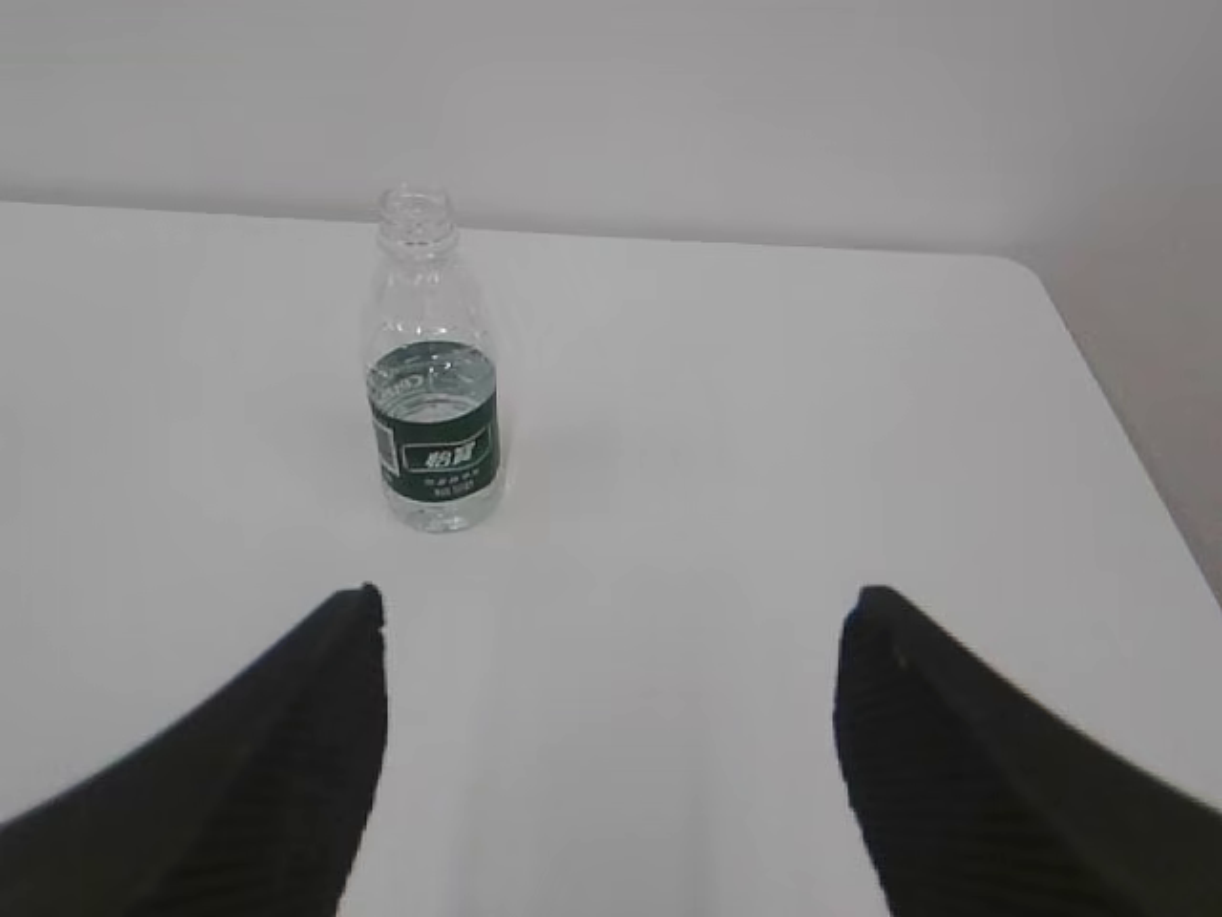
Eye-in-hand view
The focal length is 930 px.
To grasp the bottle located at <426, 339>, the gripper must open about 5.6 cm.
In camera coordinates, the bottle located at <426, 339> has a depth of 40.6 cm.
